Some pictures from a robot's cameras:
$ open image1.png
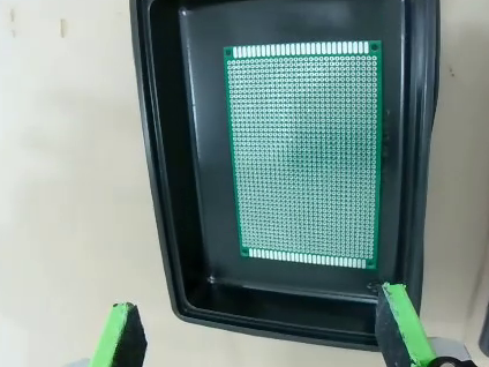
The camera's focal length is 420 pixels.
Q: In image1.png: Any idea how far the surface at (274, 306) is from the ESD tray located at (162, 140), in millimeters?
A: Roughly 112 mm.
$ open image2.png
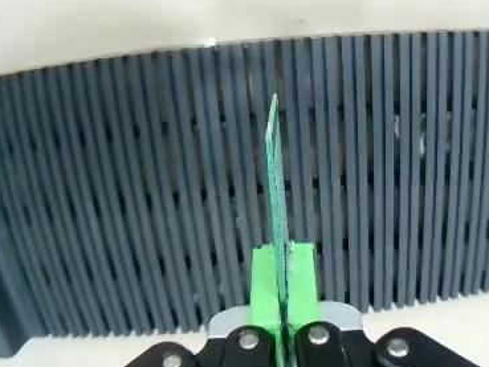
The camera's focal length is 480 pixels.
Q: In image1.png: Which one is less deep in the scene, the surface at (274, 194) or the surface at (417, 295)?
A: The surface at (417, 295) is nearer the lens.
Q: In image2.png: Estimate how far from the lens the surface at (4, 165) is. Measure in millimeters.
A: That's 262 mm.
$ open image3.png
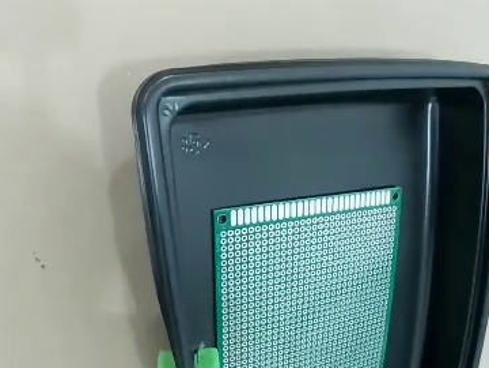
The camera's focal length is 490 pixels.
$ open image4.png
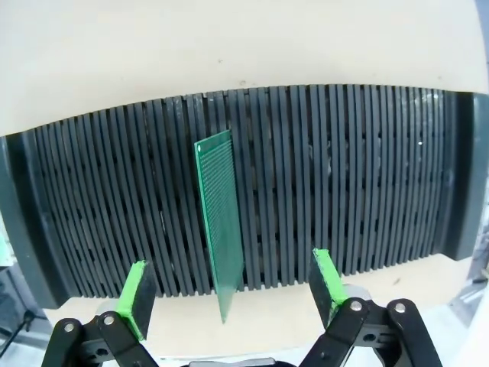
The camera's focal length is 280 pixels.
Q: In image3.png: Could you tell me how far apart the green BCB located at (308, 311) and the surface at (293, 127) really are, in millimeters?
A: approx 65 mm
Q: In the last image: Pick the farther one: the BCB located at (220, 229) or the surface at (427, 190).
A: It's the surface at (427, 190).
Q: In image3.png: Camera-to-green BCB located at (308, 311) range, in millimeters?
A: I'd estimate 170 mm.
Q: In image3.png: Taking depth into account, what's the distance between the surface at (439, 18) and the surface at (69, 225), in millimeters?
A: Close to 166 mm.
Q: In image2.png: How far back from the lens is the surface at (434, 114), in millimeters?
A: About 250 mm.
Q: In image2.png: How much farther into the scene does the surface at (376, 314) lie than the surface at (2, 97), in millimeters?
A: 64 mm farther.
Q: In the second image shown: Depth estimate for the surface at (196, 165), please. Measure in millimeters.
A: The depth is 263 mm.
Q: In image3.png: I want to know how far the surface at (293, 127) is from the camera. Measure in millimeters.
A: 154 mm from the camera.
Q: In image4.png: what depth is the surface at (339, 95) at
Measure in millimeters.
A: The depth is 204 mm.
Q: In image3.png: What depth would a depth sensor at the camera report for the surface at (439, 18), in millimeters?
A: 190 mm or so.
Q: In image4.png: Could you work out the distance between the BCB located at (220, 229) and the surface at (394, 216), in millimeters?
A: Around 166 mm.
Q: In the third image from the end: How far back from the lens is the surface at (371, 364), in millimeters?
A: 98 mm from the camera.
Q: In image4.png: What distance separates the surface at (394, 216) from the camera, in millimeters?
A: I'd say 235 mm.
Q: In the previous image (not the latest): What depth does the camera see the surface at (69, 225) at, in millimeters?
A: Around 134 mm.
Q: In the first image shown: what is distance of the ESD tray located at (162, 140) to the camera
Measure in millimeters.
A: 207 mm or so.
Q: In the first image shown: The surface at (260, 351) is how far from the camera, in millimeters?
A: Close to 266 mm.
